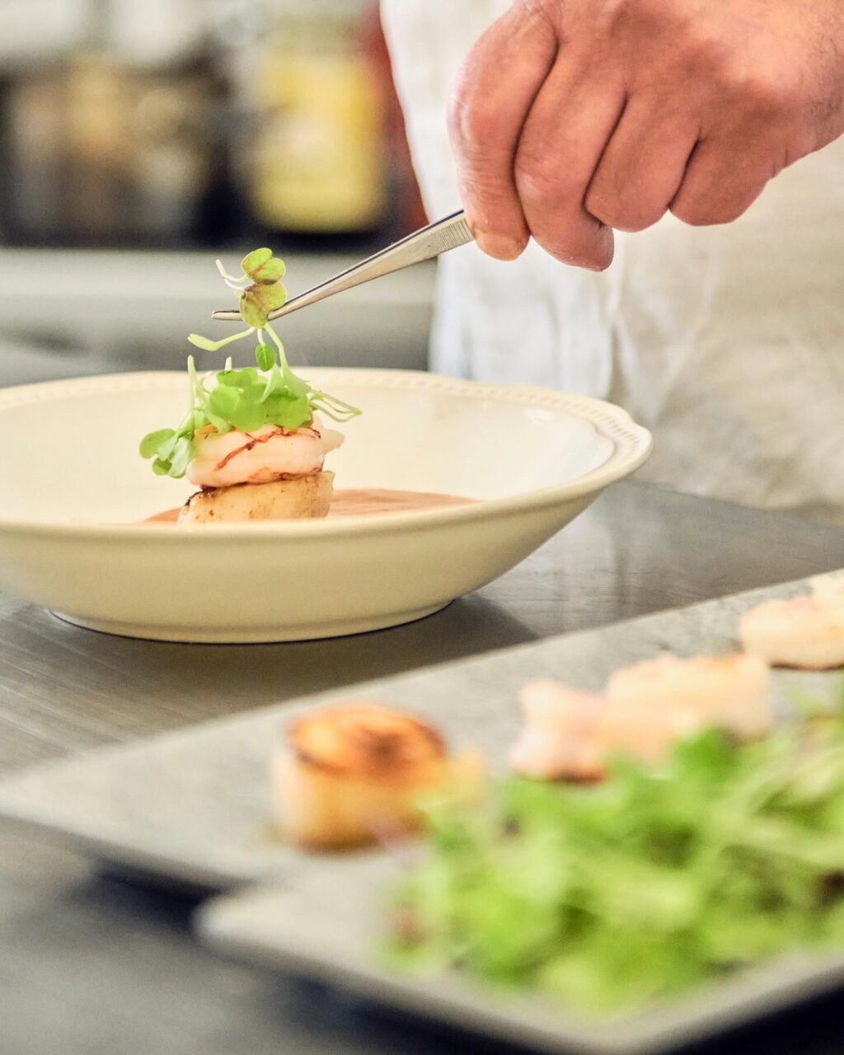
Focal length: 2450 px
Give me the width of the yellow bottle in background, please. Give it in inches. 3.7 inches
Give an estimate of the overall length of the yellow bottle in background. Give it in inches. 6.6 inches
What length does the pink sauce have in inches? 4.3 inches
